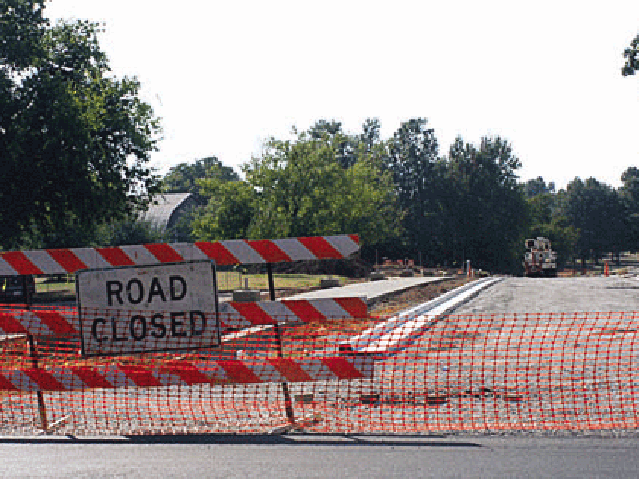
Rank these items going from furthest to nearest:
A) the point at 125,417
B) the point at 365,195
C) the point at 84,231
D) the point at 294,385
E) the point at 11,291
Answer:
the point at 365,195, the point at 84,231, the point at 11,291, the point at 294,385, the point at 125,417

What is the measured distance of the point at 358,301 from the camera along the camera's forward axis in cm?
850

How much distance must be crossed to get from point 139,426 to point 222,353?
4145 mm

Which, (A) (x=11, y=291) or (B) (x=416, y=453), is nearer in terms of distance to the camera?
(B) (x=416, y=453)

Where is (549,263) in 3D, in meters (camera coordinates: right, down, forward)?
(15.77, 1.71, 65.05)

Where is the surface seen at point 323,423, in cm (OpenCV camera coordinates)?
(4, 178, 887)

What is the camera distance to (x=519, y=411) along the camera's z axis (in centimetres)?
942

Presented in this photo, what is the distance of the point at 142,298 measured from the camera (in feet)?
28.1

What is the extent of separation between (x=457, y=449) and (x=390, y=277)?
49.4 meters

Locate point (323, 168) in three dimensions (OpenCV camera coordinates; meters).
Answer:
(0.22, -4.72, 61.48)

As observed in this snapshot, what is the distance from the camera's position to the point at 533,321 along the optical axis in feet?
65.5

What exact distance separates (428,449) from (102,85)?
42390 mm

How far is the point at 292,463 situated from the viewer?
7.10 metres

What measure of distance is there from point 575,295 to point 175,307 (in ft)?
80.3

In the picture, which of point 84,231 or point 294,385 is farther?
point 84,231

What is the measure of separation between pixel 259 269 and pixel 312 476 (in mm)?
55898

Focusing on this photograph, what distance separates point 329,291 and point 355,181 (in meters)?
30.0

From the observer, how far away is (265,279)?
47.1m

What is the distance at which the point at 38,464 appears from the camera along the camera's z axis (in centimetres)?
707

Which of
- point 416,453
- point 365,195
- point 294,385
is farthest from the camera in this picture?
point 365,195

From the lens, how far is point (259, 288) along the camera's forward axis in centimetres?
4109

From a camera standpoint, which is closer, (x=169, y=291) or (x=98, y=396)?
(x=169, y=291)

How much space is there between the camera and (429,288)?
3993 centimetres
